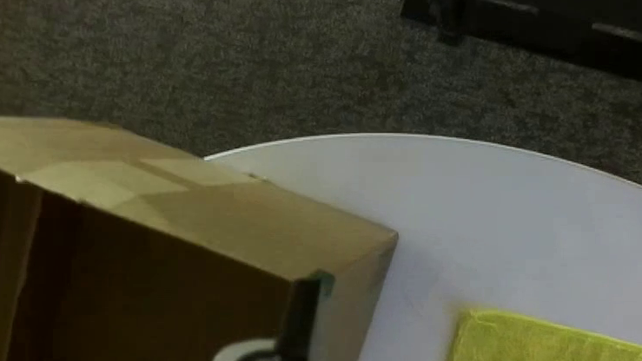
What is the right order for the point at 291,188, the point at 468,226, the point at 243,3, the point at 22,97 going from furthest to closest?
the point at 22,97
the point at 243,3
the point at 291,188
the point at 468,226

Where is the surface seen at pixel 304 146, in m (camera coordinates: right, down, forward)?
(-0.016, -0.035, 0.670)

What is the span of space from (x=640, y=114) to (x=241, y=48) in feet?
2.956

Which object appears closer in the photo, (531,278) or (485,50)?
(531,278)

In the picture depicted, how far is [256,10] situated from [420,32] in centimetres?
39.3

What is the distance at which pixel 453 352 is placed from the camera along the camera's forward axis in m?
0.631

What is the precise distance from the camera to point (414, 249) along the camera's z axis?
63.8 centimetres

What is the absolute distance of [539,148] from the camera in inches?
52.41

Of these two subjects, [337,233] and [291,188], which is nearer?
[337,233]

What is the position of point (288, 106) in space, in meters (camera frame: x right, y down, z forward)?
(-0.073, -0.172, 1.513)

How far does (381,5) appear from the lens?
1.424 meters

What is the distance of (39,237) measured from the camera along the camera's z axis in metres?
0.696

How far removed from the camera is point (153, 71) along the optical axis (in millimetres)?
1623

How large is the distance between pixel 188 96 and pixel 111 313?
36.29 inches

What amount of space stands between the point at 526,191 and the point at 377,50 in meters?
0.890

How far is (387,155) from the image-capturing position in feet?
2.107

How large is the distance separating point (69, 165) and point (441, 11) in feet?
1.066

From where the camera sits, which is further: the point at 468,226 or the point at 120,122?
the point at 120,122

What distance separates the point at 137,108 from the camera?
5.395 ft

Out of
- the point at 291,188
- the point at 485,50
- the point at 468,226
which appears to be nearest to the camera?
the point at 468,226

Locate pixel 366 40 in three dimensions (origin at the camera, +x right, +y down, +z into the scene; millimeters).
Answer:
(103, -313, 1441)

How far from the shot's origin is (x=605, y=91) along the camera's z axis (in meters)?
1.280

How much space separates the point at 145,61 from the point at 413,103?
67.8cm
